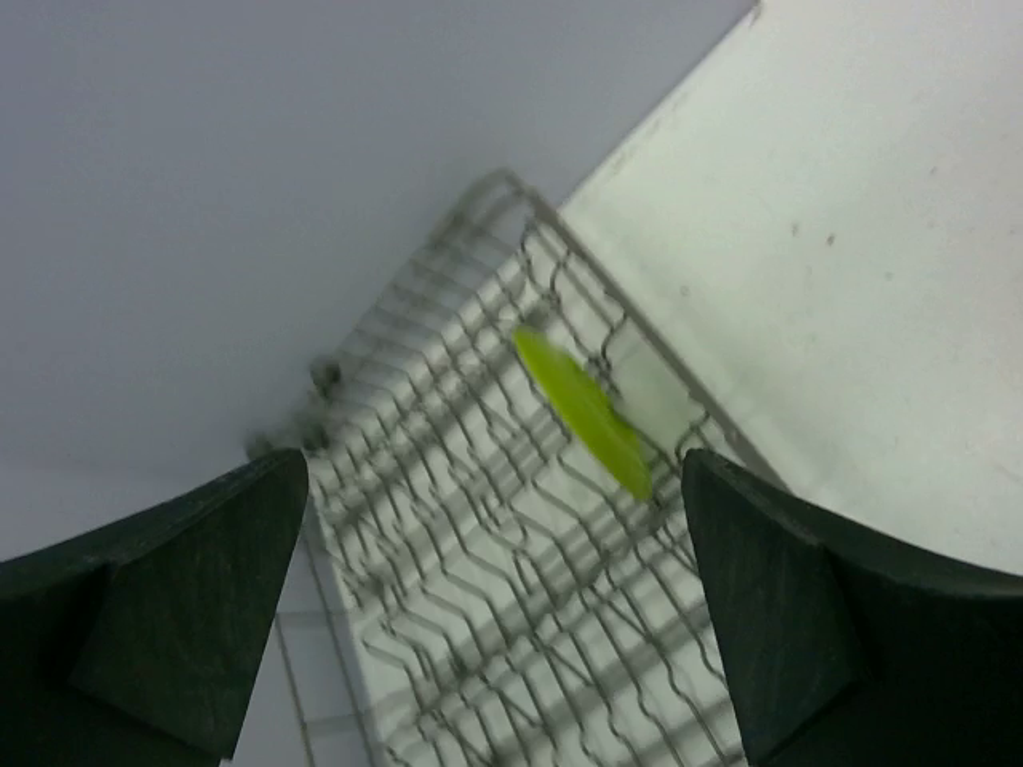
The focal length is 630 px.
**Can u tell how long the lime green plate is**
Estimated 5.2 inches.

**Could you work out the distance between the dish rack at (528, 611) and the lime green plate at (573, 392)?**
Looks like 8.8 inches.

